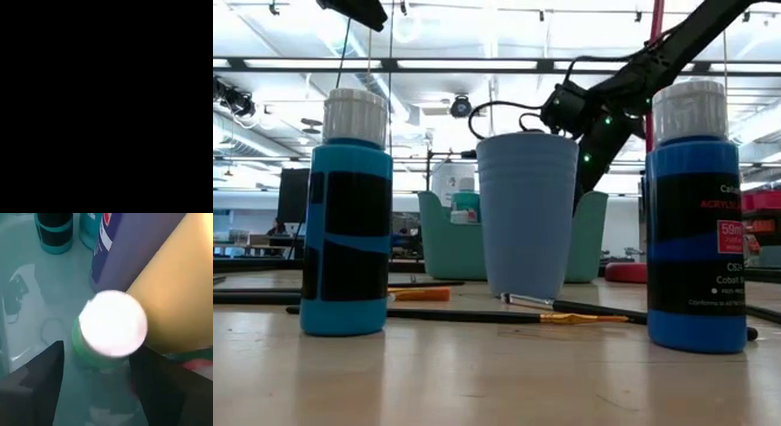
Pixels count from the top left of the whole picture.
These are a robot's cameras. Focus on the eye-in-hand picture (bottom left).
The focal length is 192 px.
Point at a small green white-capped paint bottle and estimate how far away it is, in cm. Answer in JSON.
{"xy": [109, 332], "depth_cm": 7.5}
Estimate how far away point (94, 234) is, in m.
0.171
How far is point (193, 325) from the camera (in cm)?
6.6
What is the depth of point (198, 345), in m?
0.078
